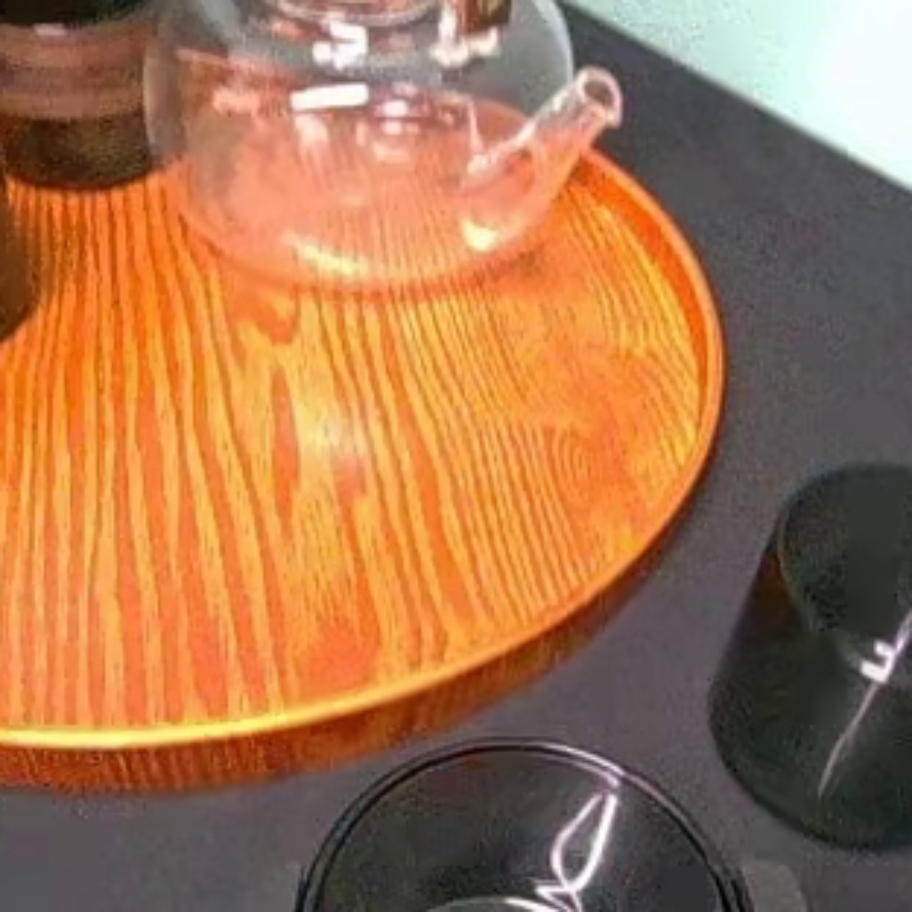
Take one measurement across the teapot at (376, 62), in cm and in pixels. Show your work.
True size ≈ 13.3 cm
Edges: (147, 62), (571, 62)
Size in pixels = 571 - 147 = 424 px
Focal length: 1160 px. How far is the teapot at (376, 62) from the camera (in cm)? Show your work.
Depth = focal length * true size / size in pixels = 1160 * 13.3 / 424 = 36.4 cm
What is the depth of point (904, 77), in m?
0.454
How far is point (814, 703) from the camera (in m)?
0.231
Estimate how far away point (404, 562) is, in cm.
29.7
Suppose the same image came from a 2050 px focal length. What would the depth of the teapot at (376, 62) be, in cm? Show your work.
Depth = focal length * true size / size in pixels = 2050 * 13.3 / 424 = 64.3 cm
